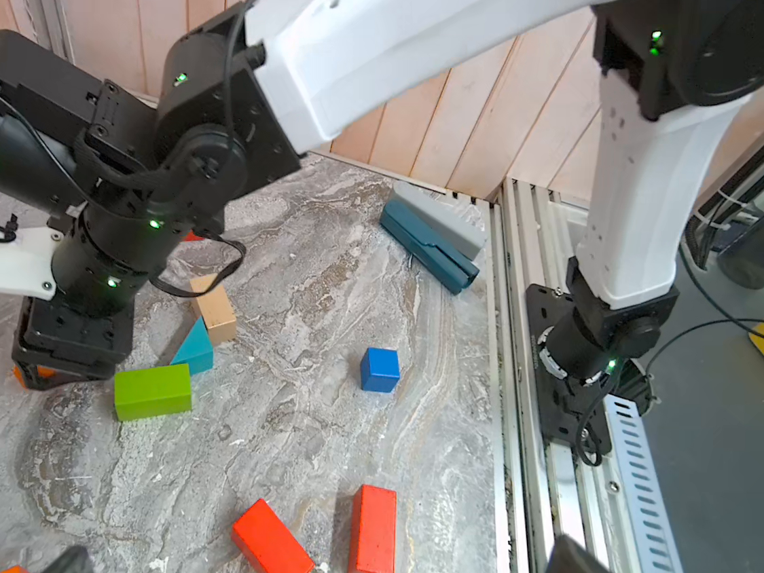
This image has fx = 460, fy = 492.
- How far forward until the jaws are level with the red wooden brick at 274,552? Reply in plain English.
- Around 15.2 centimeters to go.
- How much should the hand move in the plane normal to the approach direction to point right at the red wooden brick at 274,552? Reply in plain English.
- Move 3.2 centimeters left and 20.9 centimeters down.
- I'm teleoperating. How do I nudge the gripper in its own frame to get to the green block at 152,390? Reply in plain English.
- Move 13.7 centimeters left, 14.4 centimeters down and 24.0 centimeters forward.
